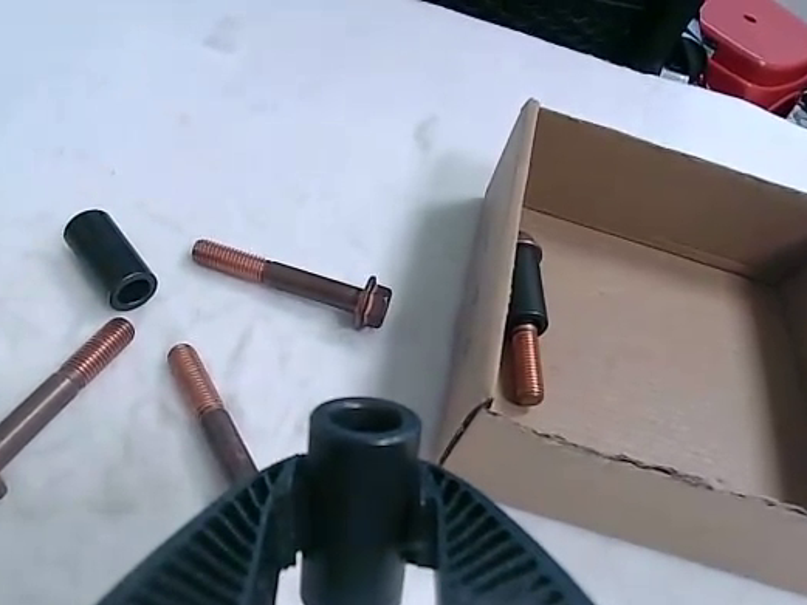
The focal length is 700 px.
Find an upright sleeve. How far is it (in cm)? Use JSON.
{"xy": [361, 534], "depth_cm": 12.1}
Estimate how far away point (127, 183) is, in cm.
27.7
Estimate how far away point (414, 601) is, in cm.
20.8
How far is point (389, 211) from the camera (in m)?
0.301
